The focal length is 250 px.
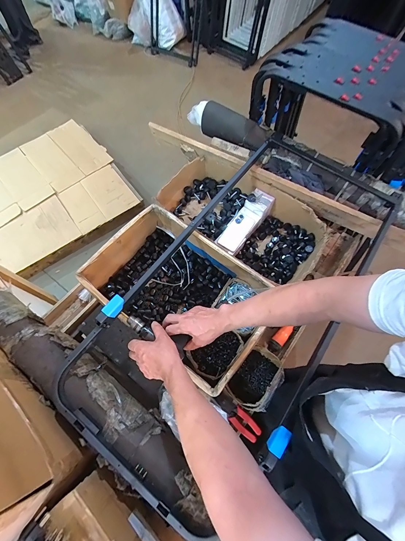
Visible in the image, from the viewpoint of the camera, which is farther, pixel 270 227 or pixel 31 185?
pixel 31 185

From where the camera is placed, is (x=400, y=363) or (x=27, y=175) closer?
(x=400, y=363)

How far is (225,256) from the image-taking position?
75.4cm

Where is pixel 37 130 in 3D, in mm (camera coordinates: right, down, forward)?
(-1401, -1190, 2084)

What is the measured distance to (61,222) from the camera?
5.398 ft

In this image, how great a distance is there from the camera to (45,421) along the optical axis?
53.6 cm

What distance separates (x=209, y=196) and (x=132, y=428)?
0.855 metres

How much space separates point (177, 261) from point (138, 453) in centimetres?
55.2

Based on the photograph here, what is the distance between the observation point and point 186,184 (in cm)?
101.5

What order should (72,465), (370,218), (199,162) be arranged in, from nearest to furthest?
(72,465)
(370,218)
(199,162)

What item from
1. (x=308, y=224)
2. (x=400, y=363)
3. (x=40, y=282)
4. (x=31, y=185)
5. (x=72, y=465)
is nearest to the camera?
(x=400, y=363)

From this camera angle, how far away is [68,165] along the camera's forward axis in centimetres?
185.6

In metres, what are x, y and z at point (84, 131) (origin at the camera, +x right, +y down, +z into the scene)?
(-0.970, -1.141, 2.020)

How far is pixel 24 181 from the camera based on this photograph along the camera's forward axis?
1.785m

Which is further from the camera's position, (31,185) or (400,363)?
(31,185)

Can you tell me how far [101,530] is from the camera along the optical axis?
440mm

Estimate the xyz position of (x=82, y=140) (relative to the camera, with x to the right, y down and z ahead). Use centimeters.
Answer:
(-97.7, -105.7, 199.3)

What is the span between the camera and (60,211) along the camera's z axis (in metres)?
1.681

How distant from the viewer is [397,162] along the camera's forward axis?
2.631 ft

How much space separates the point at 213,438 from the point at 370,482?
0.218 m

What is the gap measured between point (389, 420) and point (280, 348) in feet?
1.857

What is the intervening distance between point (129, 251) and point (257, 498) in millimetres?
731

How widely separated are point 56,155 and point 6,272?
125.5 cm
